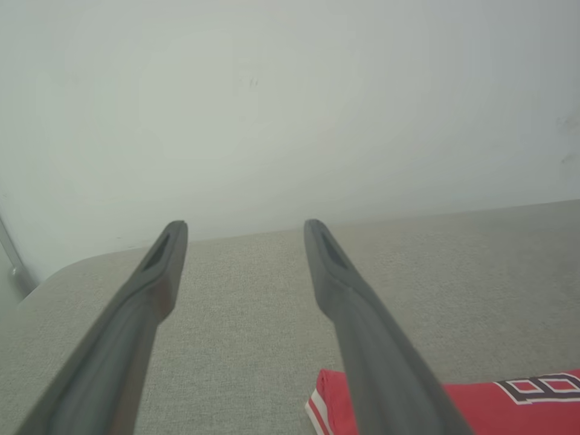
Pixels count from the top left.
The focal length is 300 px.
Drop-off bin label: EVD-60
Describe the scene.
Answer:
Two grey gripper fingers reach over a flat, grey, finely textured surface. A piece of red fabric with white and black markings lies at the lower right. A plain pale wall fills the background.
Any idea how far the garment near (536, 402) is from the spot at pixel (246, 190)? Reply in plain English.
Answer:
Somewhere around 57.7 centimeters.
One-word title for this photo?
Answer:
Gripper
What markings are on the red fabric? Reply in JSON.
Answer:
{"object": "red fabric", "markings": "white and black blocky shapes, with white striped trim at one edge"}
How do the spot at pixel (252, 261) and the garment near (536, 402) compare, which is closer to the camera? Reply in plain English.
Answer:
The garment near (536, 402), it seems.
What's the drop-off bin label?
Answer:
EVD-60
